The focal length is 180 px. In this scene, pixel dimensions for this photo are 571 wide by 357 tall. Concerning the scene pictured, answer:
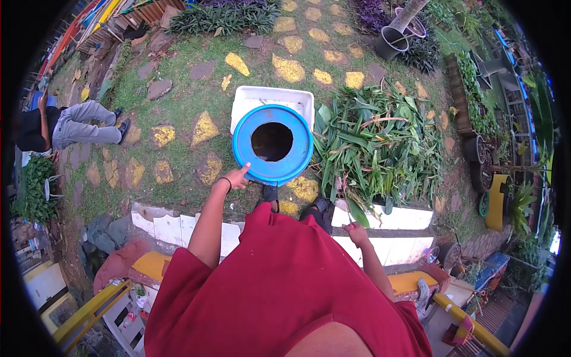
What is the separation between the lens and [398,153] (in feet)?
4.105

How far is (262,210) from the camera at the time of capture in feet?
2.159

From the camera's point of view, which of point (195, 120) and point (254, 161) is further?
point (195, 120)

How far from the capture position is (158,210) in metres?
1.262

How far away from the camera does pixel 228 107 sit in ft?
4.709

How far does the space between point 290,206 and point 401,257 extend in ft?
4.008

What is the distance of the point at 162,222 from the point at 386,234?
6.463 feet

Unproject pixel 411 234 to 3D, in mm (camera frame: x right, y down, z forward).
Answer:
(1179, 482, 1403)

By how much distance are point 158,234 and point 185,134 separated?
931mm

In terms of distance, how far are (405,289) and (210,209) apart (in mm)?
1635

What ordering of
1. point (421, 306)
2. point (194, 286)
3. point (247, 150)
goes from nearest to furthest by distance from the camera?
point (194, 286) → point (247, 150) → point (421, 306)

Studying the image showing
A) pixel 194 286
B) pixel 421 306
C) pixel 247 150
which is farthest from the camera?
pixel 421 306

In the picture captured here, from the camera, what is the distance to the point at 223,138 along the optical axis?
1.440 metres

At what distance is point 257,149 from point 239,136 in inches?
13.64

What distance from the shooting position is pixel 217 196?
0.495 meters

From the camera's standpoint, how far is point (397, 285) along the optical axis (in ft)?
3.940

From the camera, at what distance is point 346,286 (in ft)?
0.787

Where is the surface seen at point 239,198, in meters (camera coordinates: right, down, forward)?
(-0.406, 0.121, 1.490)

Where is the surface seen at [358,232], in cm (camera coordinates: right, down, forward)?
(26.7, 18.5, 64.5)

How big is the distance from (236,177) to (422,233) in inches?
72.00

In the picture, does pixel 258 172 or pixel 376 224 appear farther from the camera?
pixel 376 224

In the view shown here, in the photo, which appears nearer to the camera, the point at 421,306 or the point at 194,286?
the point at 194,286

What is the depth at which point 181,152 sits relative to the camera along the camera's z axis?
1.389 metres
